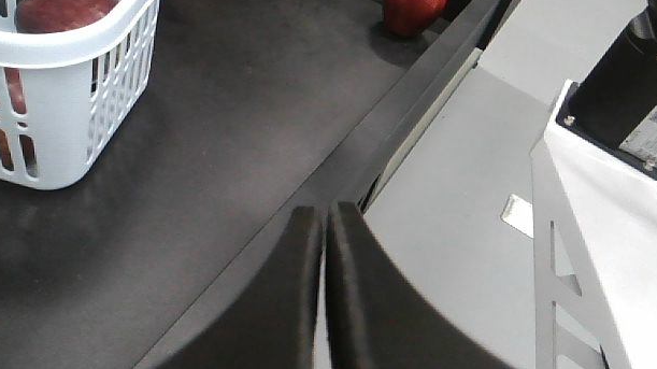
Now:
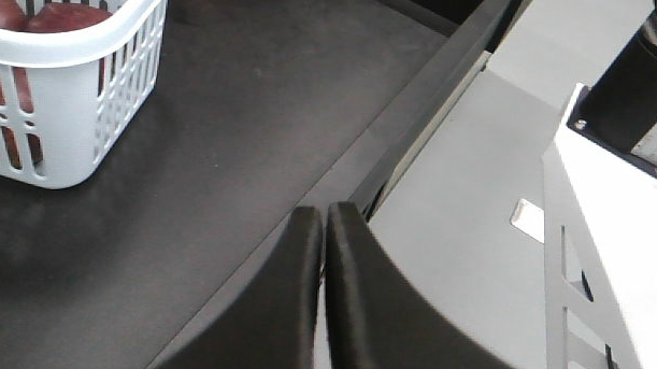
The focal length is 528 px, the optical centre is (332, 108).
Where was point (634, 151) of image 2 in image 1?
[622, 146]
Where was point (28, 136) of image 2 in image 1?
[20, 137]
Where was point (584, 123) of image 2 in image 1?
[573, 119]
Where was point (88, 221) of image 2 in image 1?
[81, 220]
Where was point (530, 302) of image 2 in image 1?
[520, 297]
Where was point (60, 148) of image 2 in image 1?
[53, 148]
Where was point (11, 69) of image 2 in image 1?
[3, 70]
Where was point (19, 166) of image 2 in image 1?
[11, 167]
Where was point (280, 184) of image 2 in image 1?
[272, 182]
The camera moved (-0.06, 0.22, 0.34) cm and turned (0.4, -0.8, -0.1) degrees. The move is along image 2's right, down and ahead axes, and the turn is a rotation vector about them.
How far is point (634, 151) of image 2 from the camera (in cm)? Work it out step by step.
Same point in image 1: (622, 146)
Lens distortion: small
With the camera's turn undone = (622, 146) rotated by (-0.4, 0.8, 0.1) degrees = (632, 151)
Parallax in x = 632 - 634 = -2 px, too small to triangulate
Depth ≈ 43.8 cm
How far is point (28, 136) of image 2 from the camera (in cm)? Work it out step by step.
Same point in image 1: (20, 137)
Lens distortion: small
With the camera's turn undone = (20, 137) rotated by (-0.4, 0.8, 0.1) degrees = (30, 140)
Parallax in y = 140 - 136 = 4 px, too small to triangulate
Depth ≈ 34.0 cm
